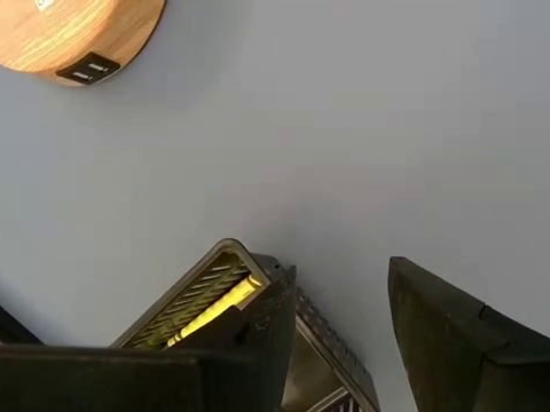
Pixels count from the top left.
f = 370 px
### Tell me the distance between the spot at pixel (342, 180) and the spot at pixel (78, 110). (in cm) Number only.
17.8

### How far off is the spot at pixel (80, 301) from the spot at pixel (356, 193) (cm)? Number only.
20.0

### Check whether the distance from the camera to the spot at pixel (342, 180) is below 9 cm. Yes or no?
no

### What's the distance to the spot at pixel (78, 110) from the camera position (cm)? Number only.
24.8

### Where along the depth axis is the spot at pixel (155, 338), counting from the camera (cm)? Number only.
20.9

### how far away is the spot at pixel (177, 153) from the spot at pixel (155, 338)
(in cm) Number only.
10.6

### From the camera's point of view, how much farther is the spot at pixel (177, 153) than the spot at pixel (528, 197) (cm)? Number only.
6.1

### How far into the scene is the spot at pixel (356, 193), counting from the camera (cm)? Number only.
19.2

